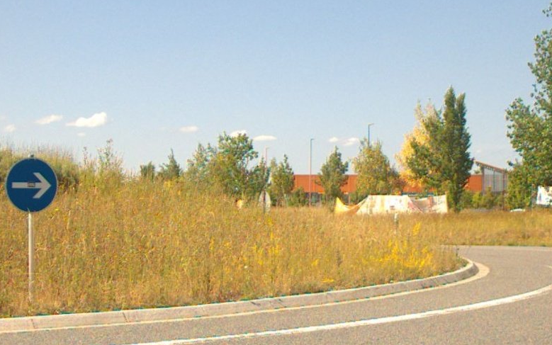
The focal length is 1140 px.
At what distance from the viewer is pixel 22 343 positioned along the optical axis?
33.2 ft

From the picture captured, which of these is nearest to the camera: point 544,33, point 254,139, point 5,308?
point 5,308

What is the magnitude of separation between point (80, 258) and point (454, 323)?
5.29 meters

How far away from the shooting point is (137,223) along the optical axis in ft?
55.5

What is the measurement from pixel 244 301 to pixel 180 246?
263cm

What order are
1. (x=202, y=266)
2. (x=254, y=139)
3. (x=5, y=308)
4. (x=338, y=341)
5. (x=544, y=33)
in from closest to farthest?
(x=338, y=341) < (x=5, y=308) < (x=202, y=266) < (x=544, y=33) < (x=254, y=139)

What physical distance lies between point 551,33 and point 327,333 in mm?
45540

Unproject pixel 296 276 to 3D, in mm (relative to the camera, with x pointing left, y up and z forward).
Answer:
(-251, -1240, 14327)

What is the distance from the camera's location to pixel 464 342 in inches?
402

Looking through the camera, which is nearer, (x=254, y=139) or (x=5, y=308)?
(x=5, y=308)

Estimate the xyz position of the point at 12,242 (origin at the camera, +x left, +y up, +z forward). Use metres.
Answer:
(3.54, -0.89, 15.26)

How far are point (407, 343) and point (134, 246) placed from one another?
5.72m

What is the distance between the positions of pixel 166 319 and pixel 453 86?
4921 cm

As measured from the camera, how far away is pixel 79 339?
34.0ft

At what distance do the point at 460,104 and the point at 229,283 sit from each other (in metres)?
47.0

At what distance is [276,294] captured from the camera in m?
13.4

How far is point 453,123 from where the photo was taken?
196ft

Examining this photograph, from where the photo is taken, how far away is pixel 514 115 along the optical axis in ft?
168

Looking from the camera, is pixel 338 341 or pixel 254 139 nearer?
pixel 338 341

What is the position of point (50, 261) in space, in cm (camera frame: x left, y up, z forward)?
(283, -107, 1431)

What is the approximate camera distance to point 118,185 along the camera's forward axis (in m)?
19.4

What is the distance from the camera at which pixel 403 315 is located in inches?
489
